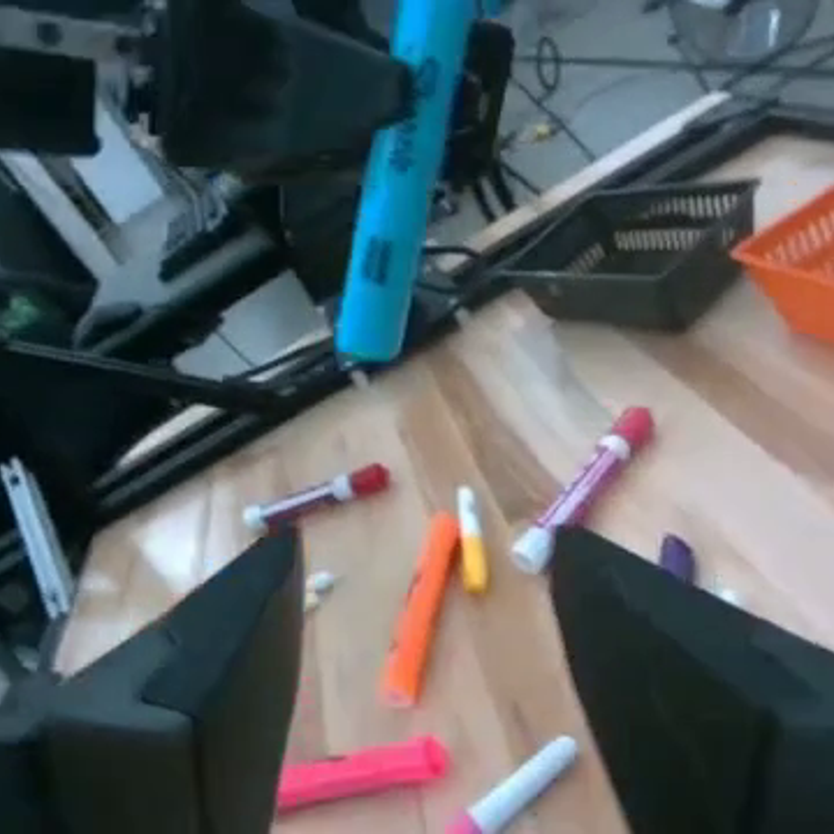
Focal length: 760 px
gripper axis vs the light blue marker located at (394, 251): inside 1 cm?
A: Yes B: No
B

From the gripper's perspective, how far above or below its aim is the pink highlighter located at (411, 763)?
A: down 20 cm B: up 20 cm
A

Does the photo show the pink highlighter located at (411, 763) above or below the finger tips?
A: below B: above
A

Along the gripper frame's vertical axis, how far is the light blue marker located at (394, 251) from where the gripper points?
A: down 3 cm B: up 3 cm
B

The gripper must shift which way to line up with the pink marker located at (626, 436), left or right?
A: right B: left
A

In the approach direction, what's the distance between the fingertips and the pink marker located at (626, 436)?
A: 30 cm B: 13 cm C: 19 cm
A

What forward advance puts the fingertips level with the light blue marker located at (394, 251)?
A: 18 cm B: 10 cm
B

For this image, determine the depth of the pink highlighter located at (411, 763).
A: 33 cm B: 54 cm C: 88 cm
A

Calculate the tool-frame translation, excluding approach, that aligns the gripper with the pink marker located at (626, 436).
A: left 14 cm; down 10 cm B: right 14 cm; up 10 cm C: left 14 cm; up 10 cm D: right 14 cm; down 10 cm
D

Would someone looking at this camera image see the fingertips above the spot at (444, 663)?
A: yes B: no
A

